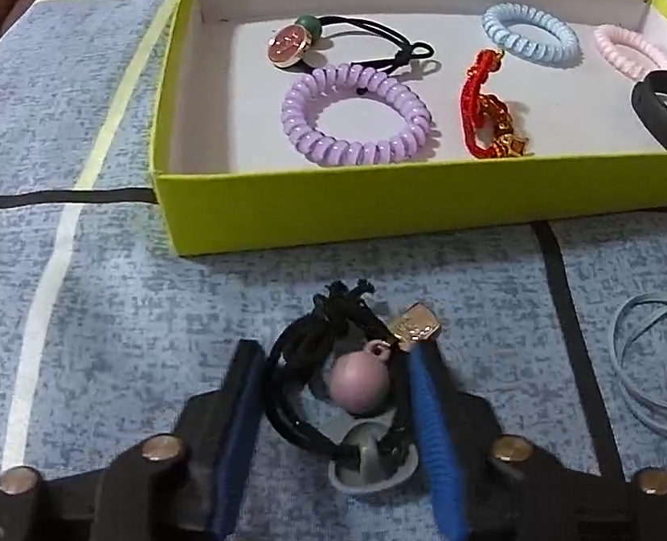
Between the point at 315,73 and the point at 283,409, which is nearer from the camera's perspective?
the point at 283,409

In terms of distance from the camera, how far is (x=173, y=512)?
0.07 meters

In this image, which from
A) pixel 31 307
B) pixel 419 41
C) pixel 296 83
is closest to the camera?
pixel 31 307

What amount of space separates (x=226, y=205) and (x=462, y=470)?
86 mm

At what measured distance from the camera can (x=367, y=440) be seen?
0.11m

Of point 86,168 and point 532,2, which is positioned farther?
point 532,2

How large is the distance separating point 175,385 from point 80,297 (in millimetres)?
41

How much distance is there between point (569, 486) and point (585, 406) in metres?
0.06

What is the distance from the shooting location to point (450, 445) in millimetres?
82

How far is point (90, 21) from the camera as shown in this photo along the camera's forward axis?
0.725 ft

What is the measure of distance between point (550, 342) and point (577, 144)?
0.09 meters

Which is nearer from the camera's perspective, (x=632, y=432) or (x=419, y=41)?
(x=632, y=432)

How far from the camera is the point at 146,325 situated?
0.13 m

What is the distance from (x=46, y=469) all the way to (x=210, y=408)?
57 mm

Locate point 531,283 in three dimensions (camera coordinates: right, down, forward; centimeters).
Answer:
(6.1, 0.5, 14.3)

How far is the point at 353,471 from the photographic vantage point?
11.1 cm

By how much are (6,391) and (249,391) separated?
7.4cm

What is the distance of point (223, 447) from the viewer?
0.08 m

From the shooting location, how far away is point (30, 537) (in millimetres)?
55

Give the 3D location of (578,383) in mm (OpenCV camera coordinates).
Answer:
(69, 33, 126)

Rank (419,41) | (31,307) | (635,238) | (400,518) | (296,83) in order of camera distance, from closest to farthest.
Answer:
(400,518) < (31,307) < (635,238) < (296,83) < (419,41)

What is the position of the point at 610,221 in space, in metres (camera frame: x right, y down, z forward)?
(0.099, -0.016, 0.156)

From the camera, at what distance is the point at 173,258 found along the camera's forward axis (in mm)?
142
